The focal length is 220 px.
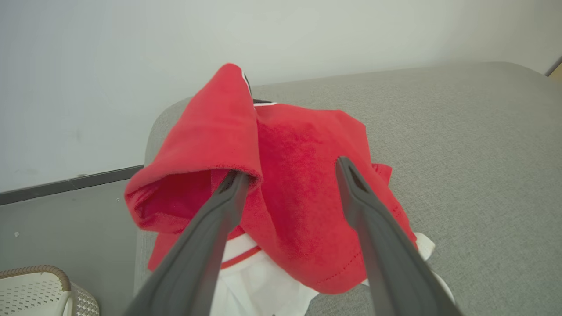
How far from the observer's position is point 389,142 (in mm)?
306

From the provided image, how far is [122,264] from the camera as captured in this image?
1.511 ft

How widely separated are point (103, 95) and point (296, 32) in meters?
0.438

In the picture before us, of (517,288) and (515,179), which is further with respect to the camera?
(515,179)

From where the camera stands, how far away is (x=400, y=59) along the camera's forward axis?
1.833 ft

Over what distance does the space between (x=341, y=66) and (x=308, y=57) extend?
96 mm

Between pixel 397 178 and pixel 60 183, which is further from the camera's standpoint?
pixel 60 183

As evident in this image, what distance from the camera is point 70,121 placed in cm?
49.5

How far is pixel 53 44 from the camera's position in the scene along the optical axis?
36.2 centimetres

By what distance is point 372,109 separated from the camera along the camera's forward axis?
1.165ft

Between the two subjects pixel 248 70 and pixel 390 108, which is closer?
pixel 390 108

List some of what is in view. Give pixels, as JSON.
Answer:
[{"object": "clothing", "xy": [299, 184]}]

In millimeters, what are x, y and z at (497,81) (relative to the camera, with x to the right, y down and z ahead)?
(465, -163, 452)

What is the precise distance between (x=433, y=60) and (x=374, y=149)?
47.8 centimetres

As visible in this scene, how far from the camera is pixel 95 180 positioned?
57.4 cm

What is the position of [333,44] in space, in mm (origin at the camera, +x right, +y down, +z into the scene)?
(115, -255, 487)

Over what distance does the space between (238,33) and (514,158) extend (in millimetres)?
504

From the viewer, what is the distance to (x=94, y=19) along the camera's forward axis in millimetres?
350
